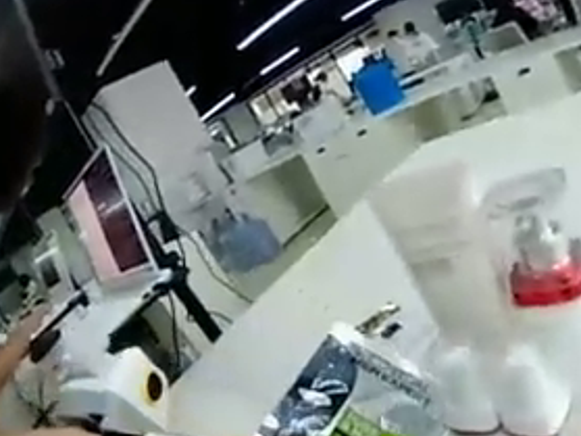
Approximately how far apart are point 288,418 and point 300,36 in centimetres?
572.2

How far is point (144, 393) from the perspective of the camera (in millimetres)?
276

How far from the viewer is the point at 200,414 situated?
497 millimetres

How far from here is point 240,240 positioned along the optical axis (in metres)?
3.761

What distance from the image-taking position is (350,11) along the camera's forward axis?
5.253 m

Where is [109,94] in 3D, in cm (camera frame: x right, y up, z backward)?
(-207.4, 142.1, -455.3)

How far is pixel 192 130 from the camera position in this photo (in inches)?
190.99

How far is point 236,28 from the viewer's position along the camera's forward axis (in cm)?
516.5

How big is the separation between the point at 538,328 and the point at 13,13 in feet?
2.264

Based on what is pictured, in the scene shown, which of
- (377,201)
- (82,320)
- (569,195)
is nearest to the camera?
(377,201)

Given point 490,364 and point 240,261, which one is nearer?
point 490,364

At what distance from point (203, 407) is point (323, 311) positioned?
0.672ft

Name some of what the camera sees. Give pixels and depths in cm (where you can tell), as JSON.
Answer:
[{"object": "white tube", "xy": [436, 263], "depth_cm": 20.4}, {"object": "clear spray bottle", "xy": [552, 330]}]

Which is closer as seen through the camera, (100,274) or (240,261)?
(100,274)

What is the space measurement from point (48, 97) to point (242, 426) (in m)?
0.477

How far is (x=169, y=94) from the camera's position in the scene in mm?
4857

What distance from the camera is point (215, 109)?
542.3cm

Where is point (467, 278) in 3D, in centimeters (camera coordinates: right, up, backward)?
(8.4, -2.8, -19.6)
